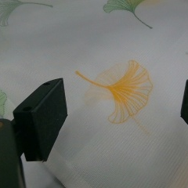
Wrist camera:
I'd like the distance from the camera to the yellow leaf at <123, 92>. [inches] Approximately 5.1 in.
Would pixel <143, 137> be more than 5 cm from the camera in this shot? Yes.
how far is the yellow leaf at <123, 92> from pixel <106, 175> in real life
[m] Approximately 0.060 m.
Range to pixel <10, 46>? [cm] Approximately 15.4 cm.
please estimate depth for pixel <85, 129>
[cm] Approximately 11.9 cm.
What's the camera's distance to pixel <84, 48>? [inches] Approximately 5.9 in.
